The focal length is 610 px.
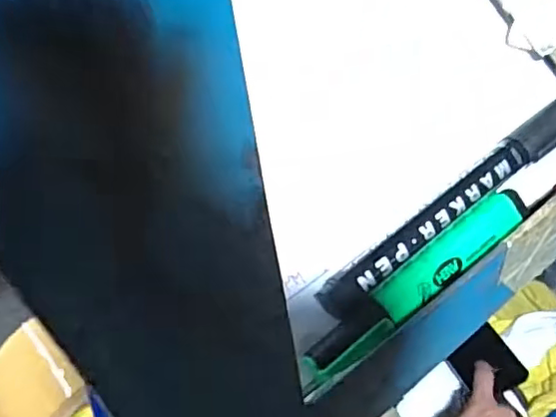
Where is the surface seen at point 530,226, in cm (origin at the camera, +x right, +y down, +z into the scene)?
(9.8, 0.7, 23.2)

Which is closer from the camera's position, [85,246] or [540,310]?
[85,246]

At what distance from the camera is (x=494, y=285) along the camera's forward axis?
0.236 meters

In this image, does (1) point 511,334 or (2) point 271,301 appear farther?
(1) point 511,334

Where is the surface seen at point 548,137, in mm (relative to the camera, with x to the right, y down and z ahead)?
(115, -30, 254)

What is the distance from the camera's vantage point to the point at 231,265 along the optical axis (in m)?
0.116

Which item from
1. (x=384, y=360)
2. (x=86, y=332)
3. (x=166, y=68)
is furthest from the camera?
(x=384, y=360)

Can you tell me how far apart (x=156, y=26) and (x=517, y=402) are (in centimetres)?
74.7

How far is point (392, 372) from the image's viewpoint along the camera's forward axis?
0.221m

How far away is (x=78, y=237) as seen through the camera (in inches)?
3.53

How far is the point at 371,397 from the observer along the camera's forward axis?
220 mm

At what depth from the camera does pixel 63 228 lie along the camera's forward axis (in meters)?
0.087

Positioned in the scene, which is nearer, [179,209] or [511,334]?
[179,209]

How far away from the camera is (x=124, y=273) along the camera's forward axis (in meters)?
0.101

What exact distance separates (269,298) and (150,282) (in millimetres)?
34

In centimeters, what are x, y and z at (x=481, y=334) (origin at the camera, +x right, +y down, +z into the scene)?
(25.4, 15.7, 74.8)

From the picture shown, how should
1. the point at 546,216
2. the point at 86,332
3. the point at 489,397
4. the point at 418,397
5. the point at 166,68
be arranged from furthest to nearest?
the point at 418,397
the point at 489,397
the point at 546,216
the point at 86,332
the point at 166,68

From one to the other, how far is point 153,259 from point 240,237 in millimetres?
17

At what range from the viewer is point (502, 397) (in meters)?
0.700

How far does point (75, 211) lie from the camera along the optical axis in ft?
0.284

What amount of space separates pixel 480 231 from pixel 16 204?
0.199m

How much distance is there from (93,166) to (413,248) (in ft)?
0.550

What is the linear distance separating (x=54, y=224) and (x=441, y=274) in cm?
17.6
